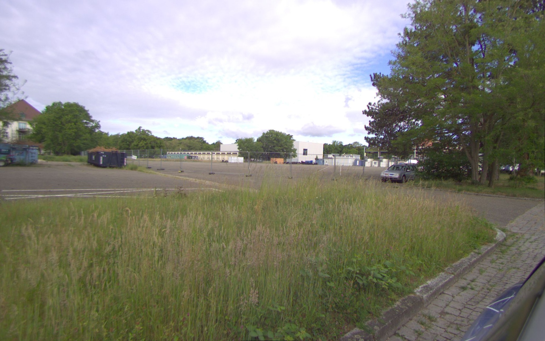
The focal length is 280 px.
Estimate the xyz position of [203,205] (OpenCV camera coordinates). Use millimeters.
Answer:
(-1227, 699, 5299)

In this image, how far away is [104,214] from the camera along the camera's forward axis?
485 cm

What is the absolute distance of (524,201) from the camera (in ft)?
41.2

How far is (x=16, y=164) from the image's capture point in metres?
22.8

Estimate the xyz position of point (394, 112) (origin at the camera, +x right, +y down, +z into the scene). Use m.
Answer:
(11.83, -4.94, 26.56)

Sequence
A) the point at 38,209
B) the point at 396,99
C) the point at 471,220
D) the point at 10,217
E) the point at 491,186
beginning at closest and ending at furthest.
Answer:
the point at 10,217 → the point at 38,209 → the point at 471,220 → the point at 491,186 → the point at 396,99

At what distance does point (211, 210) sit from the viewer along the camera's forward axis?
5.96 m

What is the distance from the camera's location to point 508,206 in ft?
35.0

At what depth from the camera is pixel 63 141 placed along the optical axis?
62.2m

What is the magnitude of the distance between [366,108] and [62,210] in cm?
2691

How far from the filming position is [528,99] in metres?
13.2

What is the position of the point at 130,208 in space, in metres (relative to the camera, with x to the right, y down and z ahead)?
(-2.64, 0.75, 5.38)

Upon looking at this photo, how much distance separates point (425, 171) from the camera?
65.3ft

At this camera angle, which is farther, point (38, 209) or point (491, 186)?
point (491, 186)

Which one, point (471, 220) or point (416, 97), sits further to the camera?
point (416, 97)

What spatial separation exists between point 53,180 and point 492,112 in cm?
2344

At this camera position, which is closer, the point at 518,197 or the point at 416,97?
the point at 518,197

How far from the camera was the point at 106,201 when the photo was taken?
5.84 m

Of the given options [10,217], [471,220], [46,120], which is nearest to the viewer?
[10,217]

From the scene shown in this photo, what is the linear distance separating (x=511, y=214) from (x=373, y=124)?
61.0 feet

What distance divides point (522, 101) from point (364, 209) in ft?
50.2

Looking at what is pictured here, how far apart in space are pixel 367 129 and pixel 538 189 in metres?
15.0

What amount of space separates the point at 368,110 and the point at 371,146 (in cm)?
338
